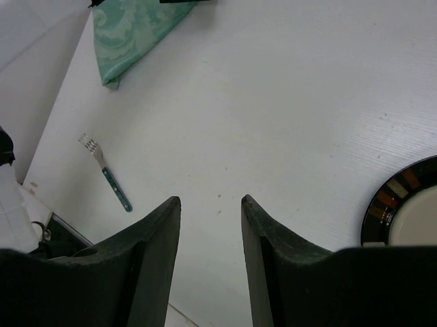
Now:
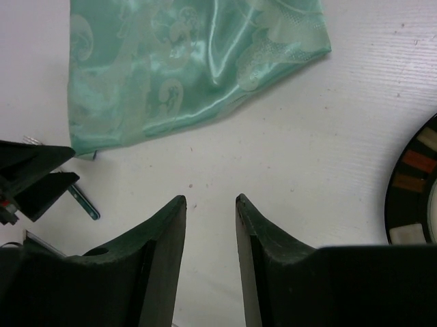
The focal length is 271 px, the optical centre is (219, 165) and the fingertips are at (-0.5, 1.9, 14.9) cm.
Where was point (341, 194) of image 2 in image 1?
[333, 217]
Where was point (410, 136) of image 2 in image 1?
[383, 182]
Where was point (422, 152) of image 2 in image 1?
[389, 193]
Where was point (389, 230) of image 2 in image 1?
[362, 244]
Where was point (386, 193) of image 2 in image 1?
[363, 219]
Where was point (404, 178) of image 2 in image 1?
[376, 209]
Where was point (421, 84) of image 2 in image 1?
[393, 153]
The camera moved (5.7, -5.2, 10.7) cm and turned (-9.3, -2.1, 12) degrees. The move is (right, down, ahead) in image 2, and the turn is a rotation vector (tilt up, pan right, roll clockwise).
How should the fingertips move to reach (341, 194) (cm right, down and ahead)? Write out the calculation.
Match in image 1: (333, 217)
Lens distortion: small
Without the rotation = (333, 217) rotated by (9.3, 2.1, -12) degrees = (347, 147)
Parallax in y = 147 - 194 = -47 px
Pixels from centre = 147 - 165 = -18 px
Depth = (focal length * move down - pixels from centre * move ahead) / parallax = (271 * (-5.2) - (-18) * 10.7) / (-47) = (-1409.2 - (-192.6)) / (-47) = -1216.6 / (-47) = 25.9 cm
Right of the camera = (x - centre x) * depth / focal length = (341 - 219) * 25.9 / 271 = 11.7 cm
Down from the camera = (y - centre y) * depth / focal length = (194 - 165) * 25.9 / 271 = 2.8 cm
Offset = (right, down, depth) - fingertips = (11.7, 2.8, 25.9) - (-0.5, 1.9, 14.9) = (12.2, 0.9, 11.0) cm
If I closed now, would that point be between the fingertips? no
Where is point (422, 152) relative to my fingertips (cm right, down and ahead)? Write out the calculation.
Match in image 1: (389, 193)
Lens distortion: small
Without the rotation = (389, 193) rotated by (9.3, 2.1, -12) degrees = (402, 111)
Parallax in y = 111 - 152 = -41 px
Pixels from centre = 111 - 165 = -54 px
Depth = (focal length * move down - pixels from centre * move ahead) / parallax = (271 * (-5.2) - (-54) * 10.7) / (-41) = (-1409.2 - (-577.8)) / (-41) = -831.4 / (-41) = 20.3 cm
Right of the camera ~ 15.4 cm
Down from the camera ~ -1.0 cm
Offset = (right, down, depth) - fingertips = (15.4, -1.0, 20.3) - (-0.5, 1.9, 14.9) = (15.9, -2.9, 5.4) cm
If I closed now, would that point be between the fingertips? no
